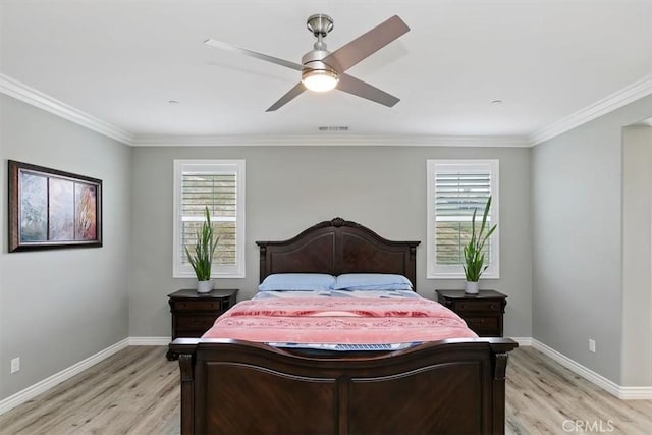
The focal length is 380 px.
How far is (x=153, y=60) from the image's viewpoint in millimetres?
2652

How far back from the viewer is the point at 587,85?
10.2ft

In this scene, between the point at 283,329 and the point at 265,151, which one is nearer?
the point at 283,329

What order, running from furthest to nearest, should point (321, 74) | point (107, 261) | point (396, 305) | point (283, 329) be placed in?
point (107, 261) → point (396, 305) → point (283, 329) → point (321, 74)

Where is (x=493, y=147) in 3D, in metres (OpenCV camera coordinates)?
(2.16, -0.91, 4.91)

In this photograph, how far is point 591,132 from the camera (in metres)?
3.76

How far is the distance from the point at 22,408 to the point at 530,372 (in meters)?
4.64

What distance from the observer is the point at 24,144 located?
10.7 feet

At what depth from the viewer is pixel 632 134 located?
334 cm

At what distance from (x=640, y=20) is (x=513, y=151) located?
9.53ft

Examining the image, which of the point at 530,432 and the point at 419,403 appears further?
the point at 530,432

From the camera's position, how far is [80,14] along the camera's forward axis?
2.10m

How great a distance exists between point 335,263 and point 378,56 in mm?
2730

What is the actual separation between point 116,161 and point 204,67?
8.15ft

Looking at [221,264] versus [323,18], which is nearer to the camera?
[323,18]

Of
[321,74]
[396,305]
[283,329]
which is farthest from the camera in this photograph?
[396,305]

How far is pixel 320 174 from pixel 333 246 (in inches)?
36.7

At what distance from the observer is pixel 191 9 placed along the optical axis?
2043mm

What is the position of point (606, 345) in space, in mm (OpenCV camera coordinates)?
(2581, 1181, 3504)

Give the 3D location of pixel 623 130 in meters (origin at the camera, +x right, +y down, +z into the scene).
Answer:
(2.62, -0.76, 3.35)

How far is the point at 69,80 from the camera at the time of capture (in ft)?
10.0

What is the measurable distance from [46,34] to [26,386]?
286 centimetres

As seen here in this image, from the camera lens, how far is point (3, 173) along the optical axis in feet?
9.93
